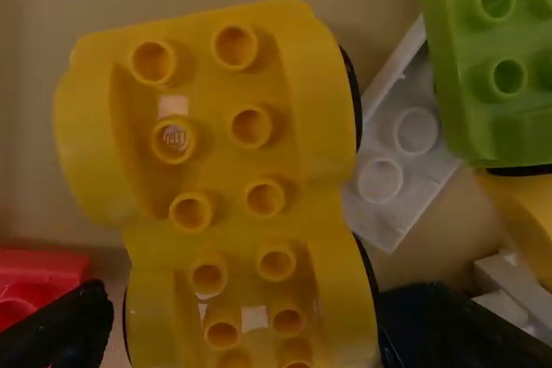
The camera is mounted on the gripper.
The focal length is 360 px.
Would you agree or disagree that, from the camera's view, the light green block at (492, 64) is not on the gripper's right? disagree
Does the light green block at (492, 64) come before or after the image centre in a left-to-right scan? after
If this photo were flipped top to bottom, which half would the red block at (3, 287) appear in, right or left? left
